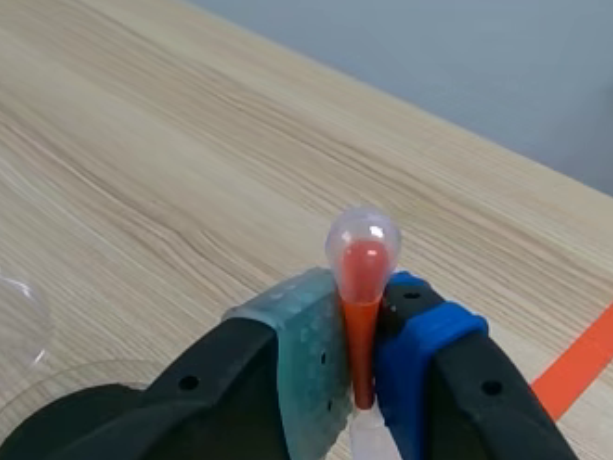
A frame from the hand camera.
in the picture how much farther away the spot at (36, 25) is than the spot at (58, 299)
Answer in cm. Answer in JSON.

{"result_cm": 27.9}

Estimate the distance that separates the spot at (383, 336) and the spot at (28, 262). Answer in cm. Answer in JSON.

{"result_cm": 32.1}

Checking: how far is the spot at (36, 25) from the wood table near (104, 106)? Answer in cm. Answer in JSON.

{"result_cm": 16.2}

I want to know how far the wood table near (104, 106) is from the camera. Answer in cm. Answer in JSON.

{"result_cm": 53.8}

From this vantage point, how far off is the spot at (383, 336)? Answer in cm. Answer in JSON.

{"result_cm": 11.1}

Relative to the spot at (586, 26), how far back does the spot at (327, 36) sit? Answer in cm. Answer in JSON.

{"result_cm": 13.7}

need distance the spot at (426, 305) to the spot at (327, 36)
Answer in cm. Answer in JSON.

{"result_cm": 97.2}

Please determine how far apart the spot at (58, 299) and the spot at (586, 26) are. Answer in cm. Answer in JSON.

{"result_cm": 76.9}

